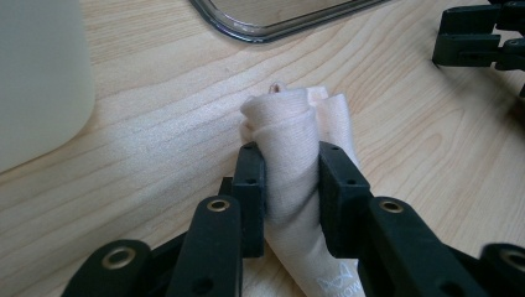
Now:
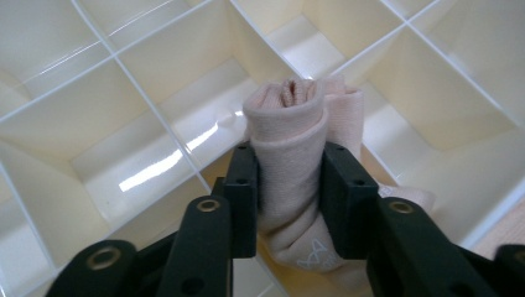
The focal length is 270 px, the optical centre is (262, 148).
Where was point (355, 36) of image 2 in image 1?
out of view
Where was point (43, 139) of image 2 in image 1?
out of view
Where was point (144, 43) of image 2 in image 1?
out of view
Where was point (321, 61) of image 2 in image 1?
out of view
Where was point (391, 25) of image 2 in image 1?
out of view
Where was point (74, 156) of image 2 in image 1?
out of view
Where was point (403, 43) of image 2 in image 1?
out of view
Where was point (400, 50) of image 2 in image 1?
out of view
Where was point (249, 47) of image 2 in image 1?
out of view
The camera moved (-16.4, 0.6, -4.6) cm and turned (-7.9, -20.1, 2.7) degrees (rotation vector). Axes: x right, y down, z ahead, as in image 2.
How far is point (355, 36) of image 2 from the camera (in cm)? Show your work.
In image 1: out of view, so can't triangulate
Estimated depth ≈ 15.2 cm
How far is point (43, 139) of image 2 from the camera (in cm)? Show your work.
In image 1: out of view, so can't triangulate
Estimated depth ≈ 12.6 cm
